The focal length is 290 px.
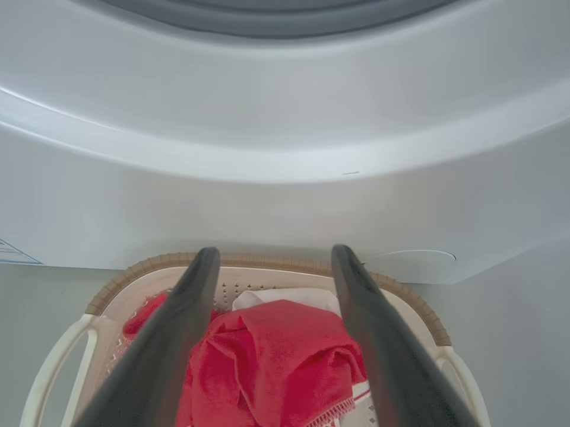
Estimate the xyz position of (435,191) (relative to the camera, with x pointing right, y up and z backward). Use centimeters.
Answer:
(10.4, 1.5, -20.2)

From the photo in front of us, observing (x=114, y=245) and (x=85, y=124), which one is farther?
(x=114, y=245)

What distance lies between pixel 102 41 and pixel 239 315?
0.547 ft

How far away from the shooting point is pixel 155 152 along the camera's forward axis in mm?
178

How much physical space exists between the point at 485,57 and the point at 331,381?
7.50 inches

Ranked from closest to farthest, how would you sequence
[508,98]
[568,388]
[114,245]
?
[508,98]
[114,245]
[568,388]

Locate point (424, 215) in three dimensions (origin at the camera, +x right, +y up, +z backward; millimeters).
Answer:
(111, -2, -232)

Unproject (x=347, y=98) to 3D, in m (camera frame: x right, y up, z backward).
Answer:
(0.034, 0.063, -0.156)

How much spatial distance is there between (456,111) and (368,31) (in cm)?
7.1

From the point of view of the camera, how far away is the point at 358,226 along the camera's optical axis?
248 millimetres

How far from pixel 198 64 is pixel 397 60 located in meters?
0.096

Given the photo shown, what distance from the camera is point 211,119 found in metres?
0.167

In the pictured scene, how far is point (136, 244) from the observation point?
27.8 centimetres

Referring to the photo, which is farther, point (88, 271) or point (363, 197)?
point (88, 271)

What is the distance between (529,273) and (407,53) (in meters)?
0.509

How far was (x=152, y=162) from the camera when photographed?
17.8cm

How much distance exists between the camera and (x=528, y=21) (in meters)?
0.120

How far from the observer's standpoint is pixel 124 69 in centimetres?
13.6

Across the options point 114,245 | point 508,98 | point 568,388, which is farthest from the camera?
point 568,388

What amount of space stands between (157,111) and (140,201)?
0.252ft

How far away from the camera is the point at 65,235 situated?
10.39 inches

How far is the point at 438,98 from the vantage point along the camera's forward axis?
15.5 centimetres
